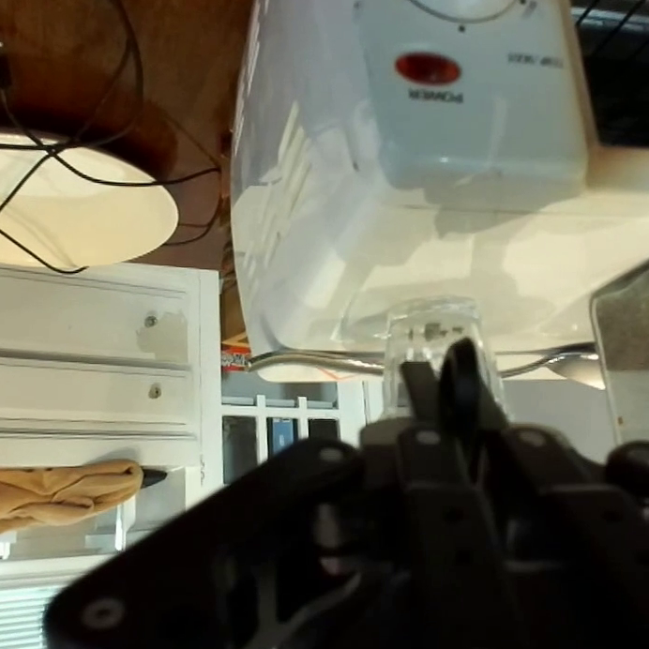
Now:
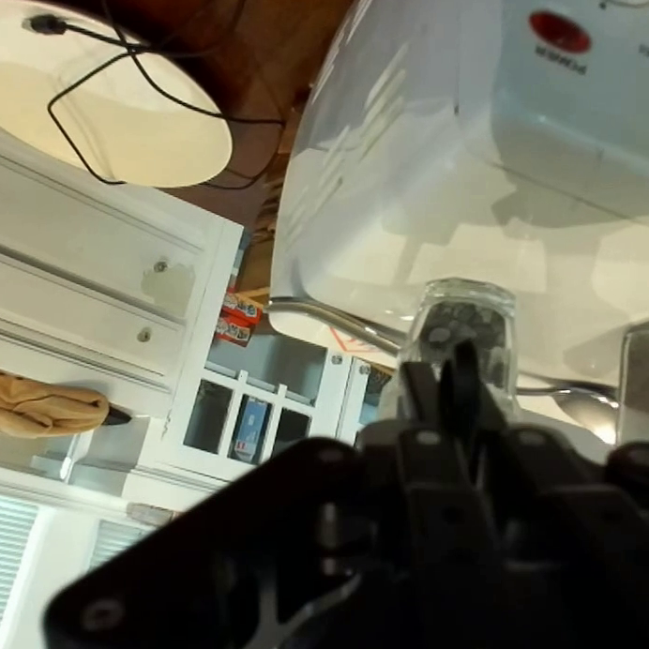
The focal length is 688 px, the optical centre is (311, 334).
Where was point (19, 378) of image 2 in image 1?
[48, 469]
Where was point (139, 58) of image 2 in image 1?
[61, 156]
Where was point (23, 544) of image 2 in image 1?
hidden
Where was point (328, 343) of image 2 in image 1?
[319, 378]
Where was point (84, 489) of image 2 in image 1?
hidden
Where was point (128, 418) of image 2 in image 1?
[163, 475]
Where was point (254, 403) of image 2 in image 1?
[280, 423]
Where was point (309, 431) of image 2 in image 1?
[340, 433]
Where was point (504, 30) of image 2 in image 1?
[373, 88]
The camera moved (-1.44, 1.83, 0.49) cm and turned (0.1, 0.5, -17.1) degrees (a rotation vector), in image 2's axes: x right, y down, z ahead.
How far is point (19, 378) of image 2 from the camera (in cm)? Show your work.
Same point in image 1: (48, 469)
Lens distortion: small
With the camera's turn undone = (48, 469) rotated by (-0.1, -0.5, 17.1) degrees = (13, 386)
Shift in y = 386 - 378 = 8 px, too small to triangulate
Depth by eye ~ 153.0 cm
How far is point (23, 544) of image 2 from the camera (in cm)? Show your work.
Same point in image 1: hidden, so can't triangulate
Depth by eye ~ 177.2 cm
